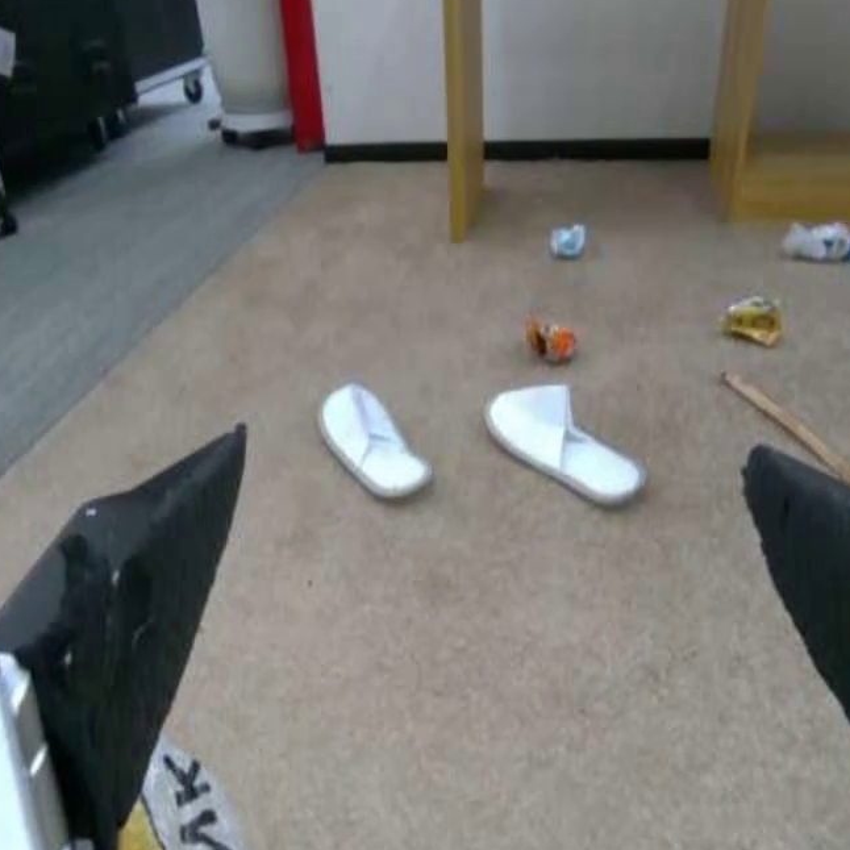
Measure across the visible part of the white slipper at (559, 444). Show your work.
Physical span ≈ 22.0 cm
Opposite edges: (510, 390), (614, 504)
Span in pixels = √((614 − 510)² + (504 − 390)²) = 154 px
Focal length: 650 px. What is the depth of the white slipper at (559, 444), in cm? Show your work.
Distance = focal length × physical span ÷ span in pixels = 650 × 22.0 ÷ 154 = 92.9 cm
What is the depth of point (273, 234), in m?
1.675
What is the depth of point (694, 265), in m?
1.358
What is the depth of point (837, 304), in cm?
118.4
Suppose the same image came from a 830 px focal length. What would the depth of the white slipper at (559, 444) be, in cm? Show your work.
Distance = focal length × physical span ÷ span in pixels = 830 × 22.0 ÷ 154 = 118.6 cm
